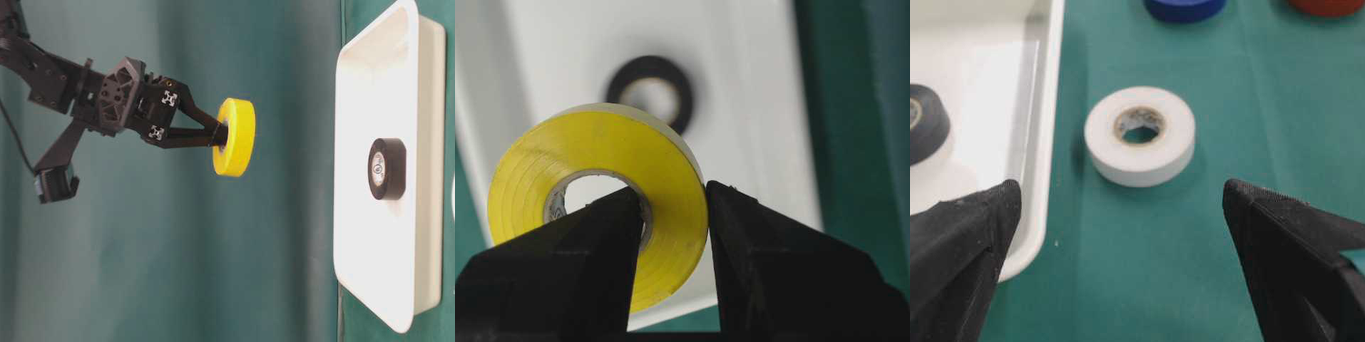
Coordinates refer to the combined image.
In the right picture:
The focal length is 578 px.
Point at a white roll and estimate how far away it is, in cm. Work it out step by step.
Location: (1171, 141)
Opposite edges: (1084, 137), (1194, 137)
Apparent size = 1194 - 1084 = 110 px
True size ≈ 7.4 cm
Distance = focal length × true size / apparent size = 578 × 7.4 / 110 = 38.9 cm
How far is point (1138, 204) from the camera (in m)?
0.382
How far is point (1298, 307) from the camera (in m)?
0.129
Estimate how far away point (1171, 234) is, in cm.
36.7
